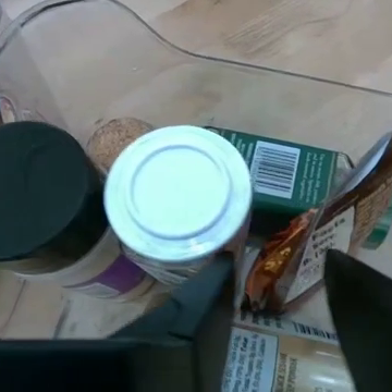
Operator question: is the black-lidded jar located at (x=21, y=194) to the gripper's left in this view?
yes
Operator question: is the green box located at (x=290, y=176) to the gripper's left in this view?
no
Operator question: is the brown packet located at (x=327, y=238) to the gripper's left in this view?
no
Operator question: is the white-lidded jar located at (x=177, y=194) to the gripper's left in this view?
yes
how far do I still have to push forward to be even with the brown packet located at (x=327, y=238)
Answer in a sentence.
In the gripper's forward direction, the gap from the tips to the brown packet located at (x=327, y=238) measures 1.8 centimeters.
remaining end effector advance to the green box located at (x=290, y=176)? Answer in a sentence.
The approach depth from the fingertips to the green box located at (x=290, y=176) is about 8.0 centimeters.
